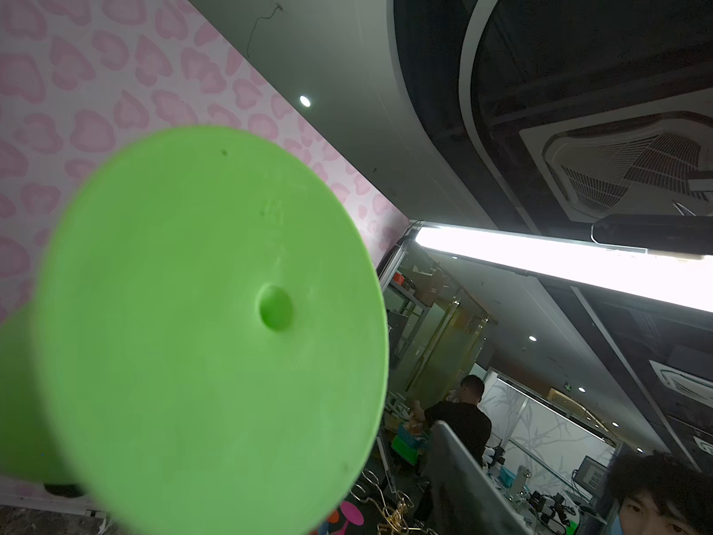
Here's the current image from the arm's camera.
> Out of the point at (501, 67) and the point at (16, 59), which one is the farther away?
The point at (501, 67).
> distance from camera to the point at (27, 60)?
50.0 cm.
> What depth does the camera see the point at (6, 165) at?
51.1 cm.
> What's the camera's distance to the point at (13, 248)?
53.5 cm.
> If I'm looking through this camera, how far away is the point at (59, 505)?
58.5 cm.
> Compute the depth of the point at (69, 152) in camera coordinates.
54.9 cm.
